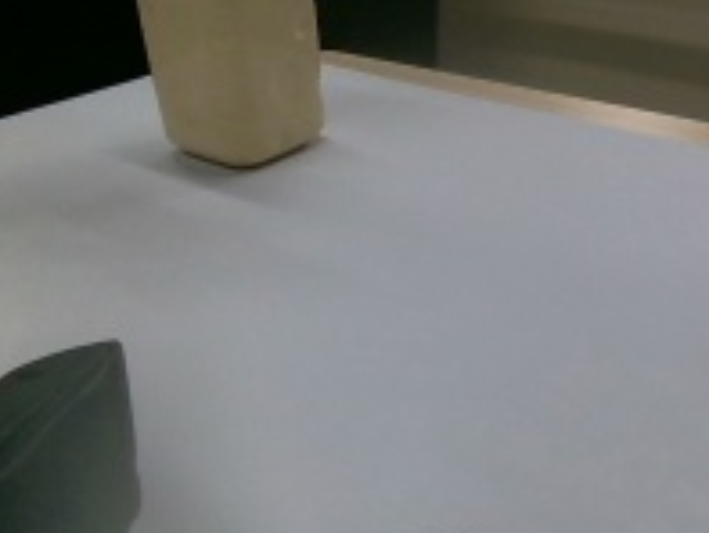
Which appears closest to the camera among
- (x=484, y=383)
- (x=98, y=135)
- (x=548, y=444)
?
(x=548, y=444)

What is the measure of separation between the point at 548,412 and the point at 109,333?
7.41 inches

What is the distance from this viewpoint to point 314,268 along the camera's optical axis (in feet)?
1.24

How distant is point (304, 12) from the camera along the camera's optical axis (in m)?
0.47

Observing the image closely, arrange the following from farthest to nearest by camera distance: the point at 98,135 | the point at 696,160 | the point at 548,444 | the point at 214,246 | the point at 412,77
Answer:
the point at 412,77
the point at 98,135
the point at 696,160
the point at 214,246
the point at 548,444

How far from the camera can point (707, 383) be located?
0.27 m

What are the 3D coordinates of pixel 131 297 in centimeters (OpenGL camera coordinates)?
(-10.0, -1.4, -36.8)

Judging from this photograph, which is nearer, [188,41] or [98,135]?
[188,41]

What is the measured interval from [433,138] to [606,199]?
0.451 ft

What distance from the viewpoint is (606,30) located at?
5.094 feet

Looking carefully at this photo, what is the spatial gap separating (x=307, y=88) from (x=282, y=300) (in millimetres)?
187

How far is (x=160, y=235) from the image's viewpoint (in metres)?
0.42

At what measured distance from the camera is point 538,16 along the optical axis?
1.64 meters

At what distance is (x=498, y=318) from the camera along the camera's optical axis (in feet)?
1.06

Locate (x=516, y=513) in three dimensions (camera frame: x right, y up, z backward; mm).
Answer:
(50, -75, -230)

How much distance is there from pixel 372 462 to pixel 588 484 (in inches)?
2.78

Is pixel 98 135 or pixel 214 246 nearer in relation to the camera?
pixel 214 246

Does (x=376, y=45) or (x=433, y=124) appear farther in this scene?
(x=376, y=45)

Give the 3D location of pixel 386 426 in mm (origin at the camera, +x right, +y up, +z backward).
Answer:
(12, -56, -272)

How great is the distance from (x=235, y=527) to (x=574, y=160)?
0.32 m

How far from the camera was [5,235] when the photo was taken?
1.439ft

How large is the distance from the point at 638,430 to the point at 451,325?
0.09m

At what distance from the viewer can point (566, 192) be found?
0.43 meters
